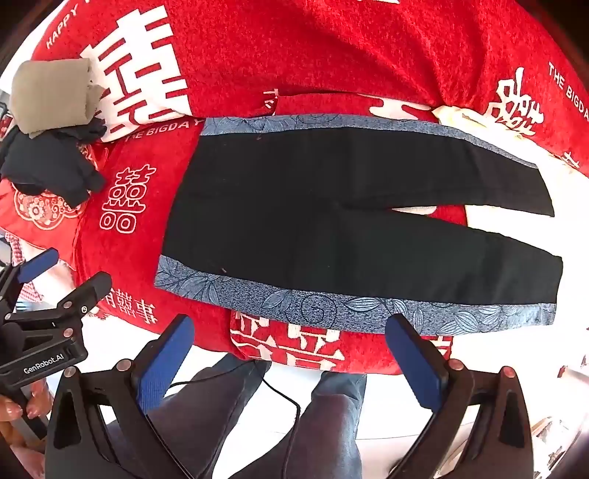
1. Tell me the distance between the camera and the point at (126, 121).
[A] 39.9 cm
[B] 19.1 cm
A
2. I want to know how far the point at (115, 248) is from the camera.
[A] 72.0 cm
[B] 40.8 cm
B
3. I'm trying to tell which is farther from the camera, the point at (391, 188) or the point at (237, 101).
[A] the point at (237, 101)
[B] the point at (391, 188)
A
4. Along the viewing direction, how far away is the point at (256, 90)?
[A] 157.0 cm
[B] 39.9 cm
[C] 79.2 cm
B
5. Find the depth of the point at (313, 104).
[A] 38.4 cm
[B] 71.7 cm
A
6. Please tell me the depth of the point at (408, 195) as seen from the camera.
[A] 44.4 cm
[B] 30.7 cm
B
